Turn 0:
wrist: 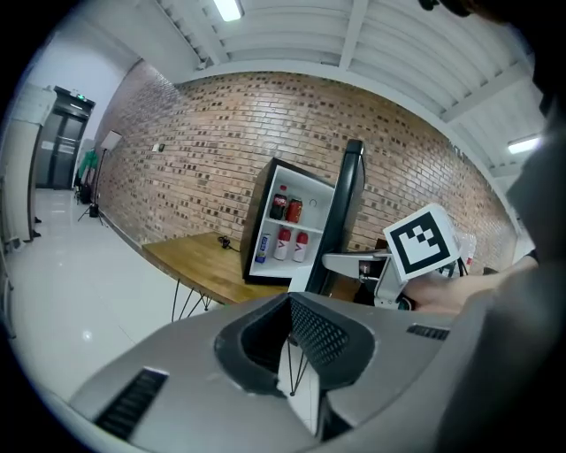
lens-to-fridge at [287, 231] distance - 27.4 inches.
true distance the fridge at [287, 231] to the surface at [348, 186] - 19.7 inches.
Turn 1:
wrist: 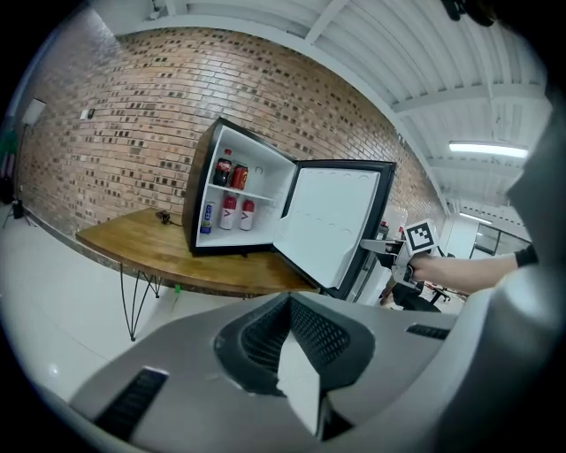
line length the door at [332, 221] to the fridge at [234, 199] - 18.8 inches.
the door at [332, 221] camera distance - 17.7 inches.
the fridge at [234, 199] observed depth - 25.3 inches.
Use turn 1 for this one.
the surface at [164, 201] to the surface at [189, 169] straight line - 12.4 inches.
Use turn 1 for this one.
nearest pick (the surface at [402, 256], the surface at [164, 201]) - The surface at [402, 256].
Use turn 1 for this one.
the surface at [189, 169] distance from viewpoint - 31.7 inches.
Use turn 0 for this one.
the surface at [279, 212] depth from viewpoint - 24.1 inches.
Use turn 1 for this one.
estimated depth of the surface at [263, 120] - 34.5 inches.
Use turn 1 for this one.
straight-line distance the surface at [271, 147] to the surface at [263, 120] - 24.0 inches.
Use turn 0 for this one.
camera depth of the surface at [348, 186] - 8.6 inches.
